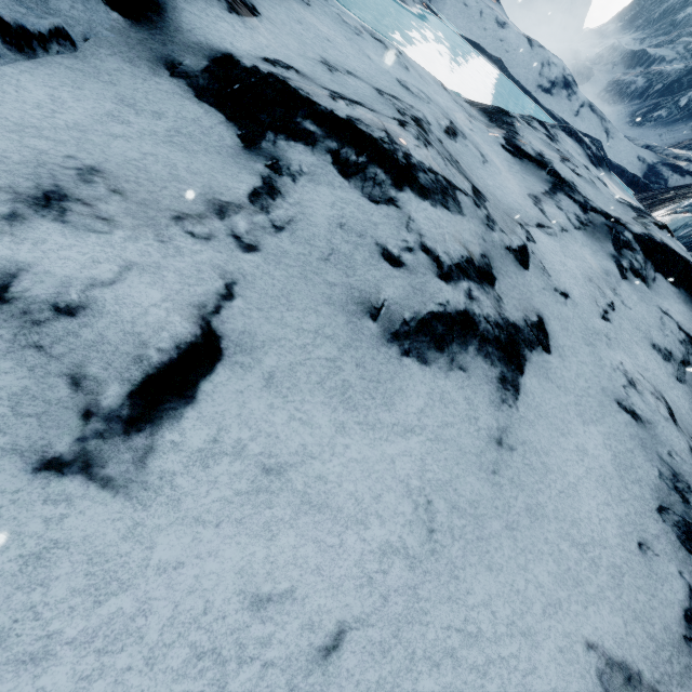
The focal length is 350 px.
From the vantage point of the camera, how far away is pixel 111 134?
2496 millimetres

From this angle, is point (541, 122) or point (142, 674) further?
point (541, 122)

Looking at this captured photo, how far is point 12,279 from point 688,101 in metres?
69.0

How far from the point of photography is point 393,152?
154 inches

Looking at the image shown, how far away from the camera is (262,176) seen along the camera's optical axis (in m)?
2.92

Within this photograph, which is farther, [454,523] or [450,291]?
[450,291]

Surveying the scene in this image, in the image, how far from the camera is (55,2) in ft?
9.02

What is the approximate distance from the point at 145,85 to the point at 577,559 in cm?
522

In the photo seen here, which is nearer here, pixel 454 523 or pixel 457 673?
pixel 457 673

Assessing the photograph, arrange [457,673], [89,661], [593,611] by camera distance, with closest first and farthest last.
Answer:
[89,661], [457,673], [593,611]

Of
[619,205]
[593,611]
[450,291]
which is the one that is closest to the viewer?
[593,611]

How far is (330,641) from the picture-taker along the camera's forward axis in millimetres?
1584

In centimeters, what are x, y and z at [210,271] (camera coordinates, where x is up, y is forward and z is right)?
(47, 218, -86)

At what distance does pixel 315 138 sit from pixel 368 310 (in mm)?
1948

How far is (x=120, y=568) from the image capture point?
4.44 feet

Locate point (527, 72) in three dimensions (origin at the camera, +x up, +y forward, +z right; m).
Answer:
(24.24, 30.72, 16.08)

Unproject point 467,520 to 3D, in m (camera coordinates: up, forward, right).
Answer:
(-1.18, 2.35, 0.82)

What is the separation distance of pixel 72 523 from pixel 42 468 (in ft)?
0.82

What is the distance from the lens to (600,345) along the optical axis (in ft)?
16.8

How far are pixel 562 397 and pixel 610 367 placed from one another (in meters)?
1.58

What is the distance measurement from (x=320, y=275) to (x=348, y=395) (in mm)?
968

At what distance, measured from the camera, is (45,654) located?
45.8 inches

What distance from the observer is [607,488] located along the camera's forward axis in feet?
11.2
